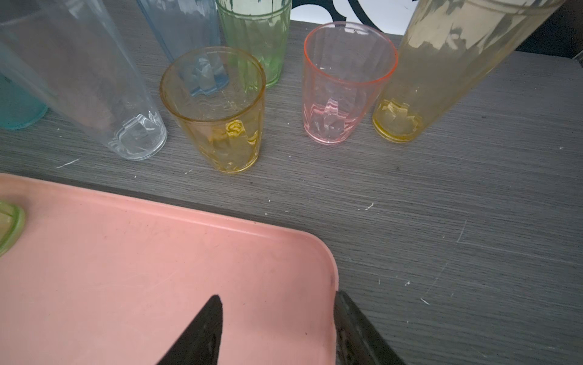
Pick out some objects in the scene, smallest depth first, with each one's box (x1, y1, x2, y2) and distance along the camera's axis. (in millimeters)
- clear plastic cup: [0, 0, 167, 160]; 136 mm
- pink plastic cup: [302, 22, 398, 144]; 183 mm
- pink tray: [0, 174, 338, 365]; 183 mm
- green plastic cup: [216, 0, 292, 87]; 217 mm

